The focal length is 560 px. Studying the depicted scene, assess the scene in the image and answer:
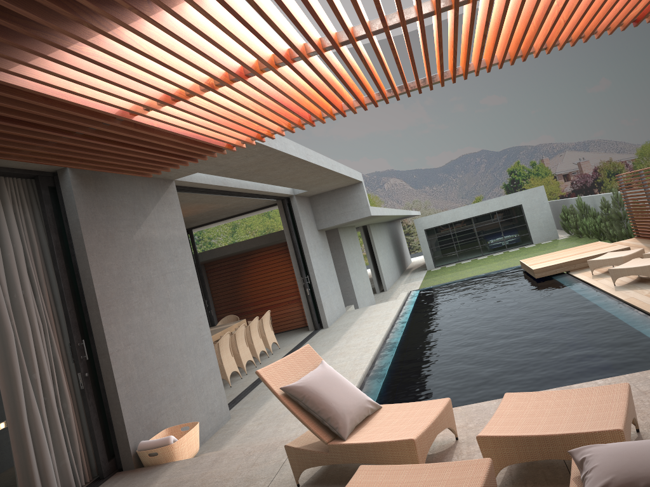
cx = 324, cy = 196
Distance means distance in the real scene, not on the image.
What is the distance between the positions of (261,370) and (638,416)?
251 cm

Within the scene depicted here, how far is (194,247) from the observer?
15.0 metres

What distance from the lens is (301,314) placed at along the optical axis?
18069 millimetres

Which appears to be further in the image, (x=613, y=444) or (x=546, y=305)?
(x=546, y=305)

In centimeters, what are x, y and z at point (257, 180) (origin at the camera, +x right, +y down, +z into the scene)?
(-117, -28, 969)

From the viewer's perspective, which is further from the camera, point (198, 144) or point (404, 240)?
point (404, 240)

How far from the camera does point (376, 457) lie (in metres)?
3.55

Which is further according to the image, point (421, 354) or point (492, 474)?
point (421, 354)

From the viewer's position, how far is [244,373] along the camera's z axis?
1017 centimetres

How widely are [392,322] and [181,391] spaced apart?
20.4 ft

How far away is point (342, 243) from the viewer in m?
17.6

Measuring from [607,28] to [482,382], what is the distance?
3802 millimetres

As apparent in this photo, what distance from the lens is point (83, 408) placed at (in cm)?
533

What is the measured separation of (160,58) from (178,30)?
0.30 meters

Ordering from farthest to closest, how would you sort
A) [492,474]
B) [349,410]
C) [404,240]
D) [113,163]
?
[404,240], [113,163], [349,410], [492,474]

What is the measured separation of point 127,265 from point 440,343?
16.0 ft

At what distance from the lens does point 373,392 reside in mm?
6860

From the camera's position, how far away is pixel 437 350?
814cm

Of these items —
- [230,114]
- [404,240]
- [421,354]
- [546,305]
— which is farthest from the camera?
[404,240]

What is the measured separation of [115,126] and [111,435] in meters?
3.09

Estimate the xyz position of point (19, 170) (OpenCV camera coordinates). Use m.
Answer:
(-2.81, -0.24, 5.16)

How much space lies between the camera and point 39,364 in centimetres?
501

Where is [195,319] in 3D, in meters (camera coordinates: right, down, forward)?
(-1.66, 1.58, 7.19)
